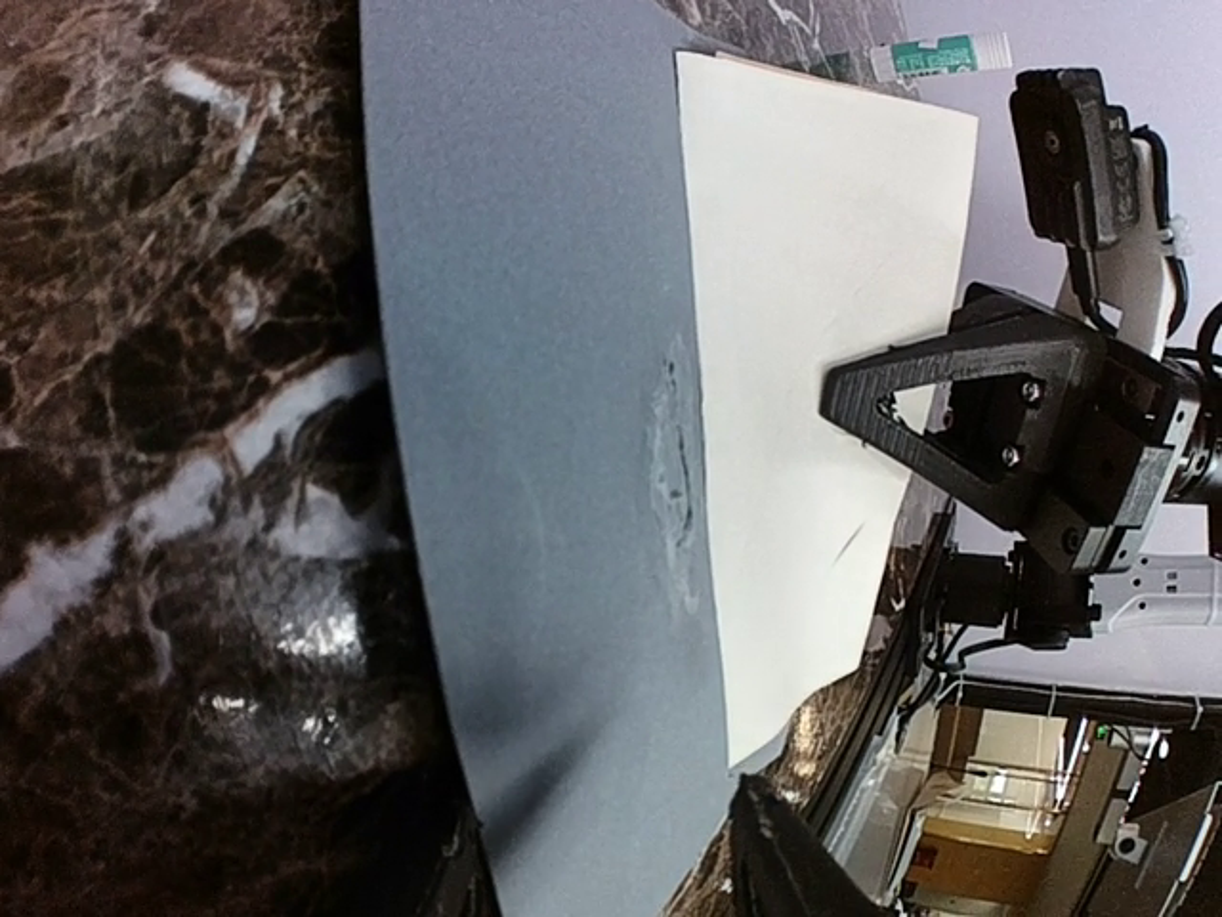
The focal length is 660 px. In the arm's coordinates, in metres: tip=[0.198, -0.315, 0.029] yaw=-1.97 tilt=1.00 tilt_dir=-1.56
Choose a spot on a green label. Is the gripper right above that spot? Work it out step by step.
Green label: at (919, 58)
Where the gripper would land: (532, 778)
Gap right in the image ≈ 0.310 m
Gap up in the image ≈ 0.277 m
Image right, in the arm's axes = (cos(yaw), sin(yaw)) = (cos(-1.97), sin(-1.97)) = (-0.389, -0.921)
Image up, in the arm's axes = (-sin(yaw), cos(yaw)) = (0.921, -0.389)
Move = gap right × image right + gap up × image up = 0.310 × (-0.389, -0.921) + 0.277 × (0.921, -0.389) = (0.135, -0.393) m
Target = tip + move = (0.198, -0.315) + (0.135, -0.393) = (0.333, -0.708) m
Length of the move = √(0.135² + (-0.393)²) = 0.416 m
Lined up (within 0.02 m)? 0.416 ≥ 0.02, so no
